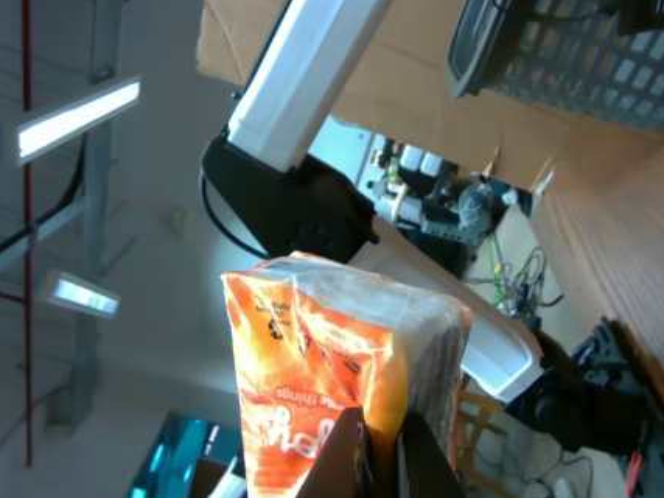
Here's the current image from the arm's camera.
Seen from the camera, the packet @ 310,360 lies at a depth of 0.1 metres.
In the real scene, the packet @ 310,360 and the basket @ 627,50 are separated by 0.6 metres, point to point.
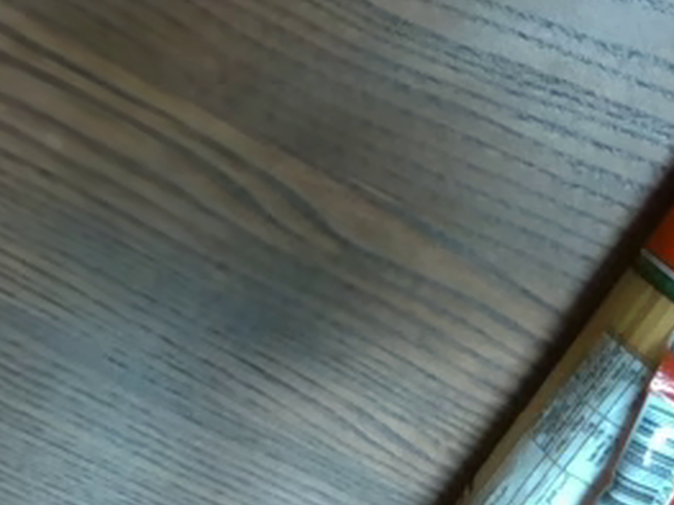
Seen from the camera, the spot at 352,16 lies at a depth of 0.2 metres.
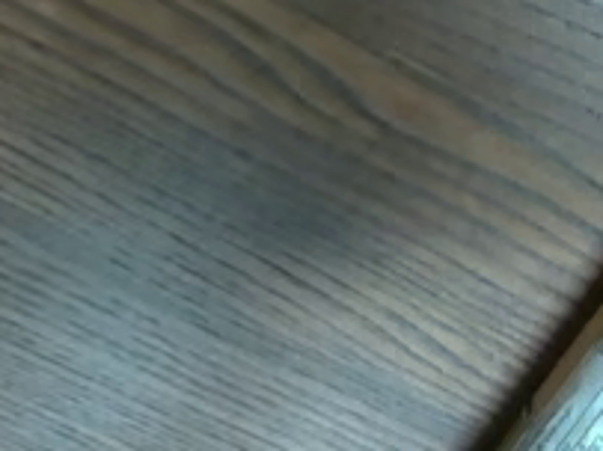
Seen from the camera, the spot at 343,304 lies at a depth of 0.2 metres.
